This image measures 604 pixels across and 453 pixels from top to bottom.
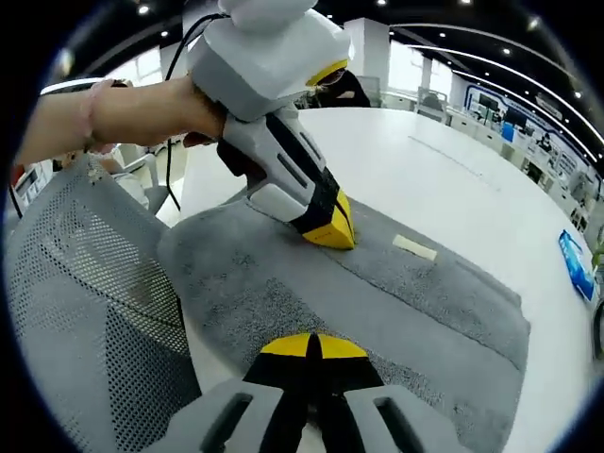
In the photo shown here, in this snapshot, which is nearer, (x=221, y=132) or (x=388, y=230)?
(x=221, y=132)

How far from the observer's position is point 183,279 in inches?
5.08

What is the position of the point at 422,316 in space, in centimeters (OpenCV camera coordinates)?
(8.0, 5.5, 12.0)

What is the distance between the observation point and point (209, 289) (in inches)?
5.06

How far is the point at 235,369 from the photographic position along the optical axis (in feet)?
0.332

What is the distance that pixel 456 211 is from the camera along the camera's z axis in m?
0.222

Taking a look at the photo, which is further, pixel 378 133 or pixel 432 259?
pixel 378 133

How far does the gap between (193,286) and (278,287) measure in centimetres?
6.5

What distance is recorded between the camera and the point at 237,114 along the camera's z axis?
0.259 ft

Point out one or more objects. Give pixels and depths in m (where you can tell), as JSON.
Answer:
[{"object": "blue packet", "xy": [576, 263]}, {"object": "small pale label", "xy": [415, 247], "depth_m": 0.163}, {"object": "folded grey towel", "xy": [406, 301], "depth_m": 0.129}]

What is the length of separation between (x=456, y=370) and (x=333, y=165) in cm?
30.4

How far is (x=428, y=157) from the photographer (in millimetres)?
362

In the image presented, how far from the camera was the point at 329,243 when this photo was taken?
152 mm

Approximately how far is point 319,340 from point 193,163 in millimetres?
411

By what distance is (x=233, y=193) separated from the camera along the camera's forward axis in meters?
0.247

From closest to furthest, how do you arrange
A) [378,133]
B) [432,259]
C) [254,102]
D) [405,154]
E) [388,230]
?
[254,102], [432,259], [388,230], [405,154], [378,133]

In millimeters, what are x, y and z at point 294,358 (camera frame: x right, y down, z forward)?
(-7, 53, 78)

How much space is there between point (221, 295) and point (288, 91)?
135mm
